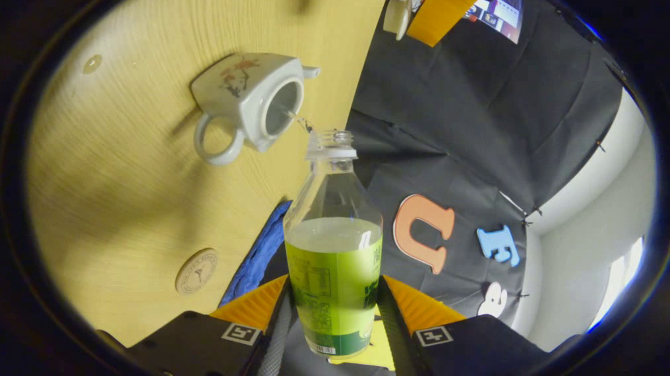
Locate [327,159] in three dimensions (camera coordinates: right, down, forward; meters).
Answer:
(-0.004, -0.018, 0.114)

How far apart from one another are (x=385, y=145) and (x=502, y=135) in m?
0.665

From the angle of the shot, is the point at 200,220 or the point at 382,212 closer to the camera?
the point at 200,220

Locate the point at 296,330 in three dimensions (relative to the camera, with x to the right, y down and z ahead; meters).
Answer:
(-0.116, 0.472, 0.480)

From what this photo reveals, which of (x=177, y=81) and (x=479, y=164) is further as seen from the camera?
(x=479, y=164)

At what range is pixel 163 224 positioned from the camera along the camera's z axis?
0.497 feet

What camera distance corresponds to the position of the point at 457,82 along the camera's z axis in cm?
76.2

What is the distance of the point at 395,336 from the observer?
0.075 metres

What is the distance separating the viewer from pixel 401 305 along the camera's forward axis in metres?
0.091

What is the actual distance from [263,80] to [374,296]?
166mm

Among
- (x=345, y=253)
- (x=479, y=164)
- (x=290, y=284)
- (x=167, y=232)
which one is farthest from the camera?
(x=479, y=164)

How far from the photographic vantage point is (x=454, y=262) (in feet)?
2.509

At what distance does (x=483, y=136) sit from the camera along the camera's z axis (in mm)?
875

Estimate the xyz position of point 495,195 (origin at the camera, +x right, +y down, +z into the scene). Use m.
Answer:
(1.027, 0.060, 1.075)

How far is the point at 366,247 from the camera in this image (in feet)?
0.336

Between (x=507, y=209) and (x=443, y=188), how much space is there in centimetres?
67.4

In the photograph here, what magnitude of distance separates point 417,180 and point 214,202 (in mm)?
840

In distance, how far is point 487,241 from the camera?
886 mm

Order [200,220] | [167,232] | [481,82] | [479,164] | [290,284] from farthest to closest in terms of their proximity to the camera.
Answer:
[479,164] > [481,82] > [200,220] > [167,232] > [290,284]

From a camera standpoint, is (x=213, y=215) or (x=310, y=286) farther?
(x=213, y=215)

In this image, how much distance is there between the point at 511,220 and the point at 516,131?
683 millimetres

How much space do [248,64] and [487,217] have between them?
128.4 cm

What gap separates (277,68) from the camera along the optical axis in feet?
0.369
